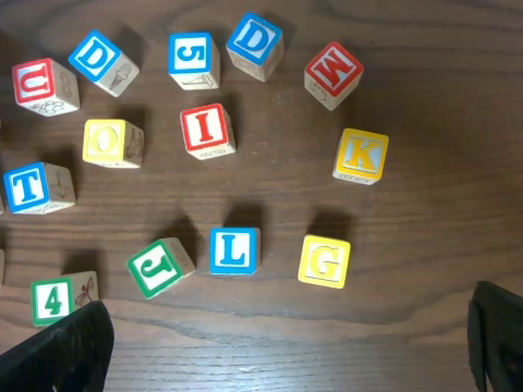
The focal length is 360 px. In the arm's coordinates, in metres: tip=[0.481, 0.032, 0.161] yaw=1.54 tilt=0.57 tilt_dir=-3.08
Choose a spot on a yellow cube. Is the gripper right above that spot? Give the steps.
Yellow cube: pixel (325, 250)
Spot straight below the gripper: (294, 274)
Offset right in the image ≈ 0.020 m
Offset up in the image ≈ 0.018 m
Image right, in the arm's axes = (cos(yaw), sin(yaw)) = (cos(1.54), sin(1.54)) = (0.031, 1.000)
Image up, in the arm's axes = (-sin(yaw), cos(yaw)) = (-1.000, 0.031)
Move = offset right × image right + offset up × image up = 0.020 × (0.031, 1.000) + 0.018 × (-1.000, 0.031) = (-0.017, 0.021) m
New position = tip + move = (0.481, 0.032) + (-0.017, 0.021) = (0.464, 0.053) m
Length of the move = √((-0.017)² + 0.021²) = 0.027 m
Lined up (within 0.02 m)? 0.027 ≥ 0.02, so no
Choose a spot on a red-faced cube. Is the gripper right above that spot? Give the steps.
Red-faced cube: pixel (45, 82)
Spot straight below the gripper: (294, 274)
Offset right in the image ≈ -0.179 m
Offset up in the image ≈ 0.137 m
Image right, in the arm's axes = (cos(yaw), sin(yaw)) = (cos(1.54), sin(1.54)) = (0.031, 1.000)
Image up, in the arm's axes = (-sin(yaw), cos(yaw)) = (-1.000, 0.031)
Move = offset right × image right + offset up × image up = -0.179 × (0.031, 1.000) + 0.137 × (-1.000, 0.031) = (-0.143, -0.175) m
New position = tip + move = (0.481, 0.032) + (-0.143, -0.175) = (0.338, -0.143) m
Length of the move = √((-0.143)² + (-0.175)²) = 0.226 m
Lined up (within 0.02 m)? 0.226 ≥ 0.02, so no
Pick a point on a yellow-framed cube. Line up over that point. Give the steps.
Yellow-framed cube: pixel (114, 139)
Spot straight below the gripper: (294, 274)
Offset right in the image ≈ -0.124 m
Offset up in the image ≈ 0.093 m
Image right, in the arm's axes = (cos(yaw), sin(yaw)) = (cos(1.54), sin(1.54)) = (0.031, 1.000)
Image up, in the arm's axes = (-sin(yaw), cos(yaw)) = (-1.000, 0.031)
Move = offset right × image right + offset up × image up = -0.124 × (0.031, 1.000) + 0.093 × (-1.000, 0.031) = (-0.097, -0.121) m
New position = tip + move = (0.481, 0.032) + (-0.097, -0.121) = (0.384, -0.089) m
Length of the move = √((-0.097)² + (-0.121)²) = 0.155 m
Lined up before moving (within 0.02 m)? 0.155 ≥ 0.02, so no
